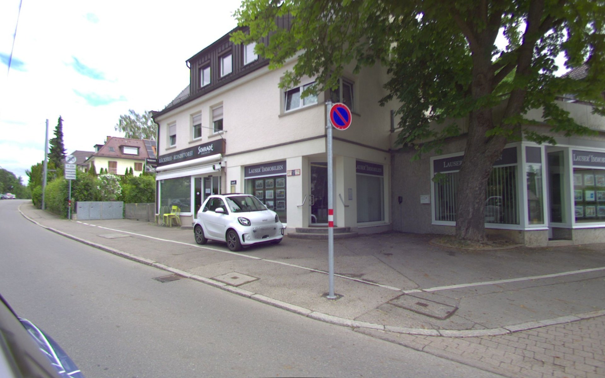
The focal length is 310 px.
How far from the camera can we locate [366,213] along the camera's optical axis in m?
13.9

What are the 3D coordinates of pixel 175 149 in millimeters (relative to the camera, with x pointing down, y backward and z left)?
(-2091, -17364, 6765)

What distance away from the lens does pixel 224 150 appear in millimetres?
13993

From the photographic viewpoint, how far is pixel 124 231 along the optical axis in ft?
50.6

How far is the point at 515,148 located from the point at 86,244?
45.6ft

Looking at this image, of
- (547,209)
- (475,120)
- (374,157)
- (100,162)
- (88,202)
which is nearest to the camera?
(547,209)

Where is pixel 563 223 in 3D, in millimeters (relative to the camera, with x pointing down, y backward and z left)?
(1053, -9508, -8038)

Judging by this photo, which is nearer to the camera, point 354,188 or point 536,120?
point 536,120

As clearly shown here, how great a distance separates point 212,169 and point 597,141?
1355 centimetres

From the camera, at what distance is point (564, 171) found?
9.72 meters

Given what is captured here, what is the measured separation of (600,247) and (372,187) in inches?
291

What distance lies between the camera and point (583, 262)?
23.1ft

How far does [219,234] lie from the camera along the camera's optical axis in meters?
8.91

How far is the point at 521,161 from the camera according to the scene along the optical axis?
8.75 meters

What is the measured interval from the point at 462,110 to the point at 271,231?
5.92 meters

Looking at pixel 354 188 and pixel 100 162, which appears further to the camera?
pixel 100 162

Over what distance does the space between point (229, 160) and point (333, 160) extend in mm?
4835

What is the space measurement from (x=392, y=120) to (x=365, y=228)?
4.99 meters

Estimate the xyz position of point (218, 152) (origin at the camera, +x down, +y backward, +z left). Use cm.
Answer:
(-155, -1413, 355)

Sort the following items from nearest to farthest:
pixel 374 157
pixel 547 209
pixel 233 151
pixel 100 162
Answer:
pixel 547 209 < pixel 374 157 < pixel 233 151 < pixel 100 162

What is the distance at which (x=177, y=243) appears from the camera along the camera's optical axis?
1075 centimetres

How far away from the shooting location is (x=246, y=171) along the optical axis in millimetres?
13249
